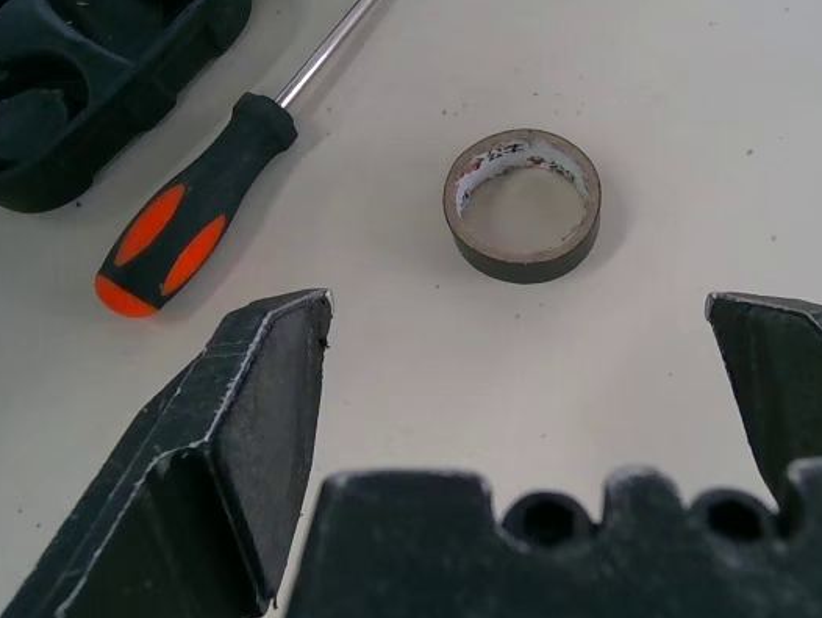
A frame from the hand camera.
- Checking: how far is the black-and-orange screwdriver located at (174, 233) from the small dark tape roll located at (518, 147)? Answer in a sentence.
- The distance of the black-and-orange screwdriver located at (174, 233) from the small dark tape roll located at (518, 147) is about 122 millimeters.
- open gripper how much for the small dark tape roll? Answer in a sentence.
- A grasp on the small dark tape roll requires a jaw opening of about 51 millimeters.
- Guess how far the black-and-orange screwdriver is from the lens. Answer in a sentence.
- The camera is separated from the black-and-orange screwdriver by 213 millimeters.
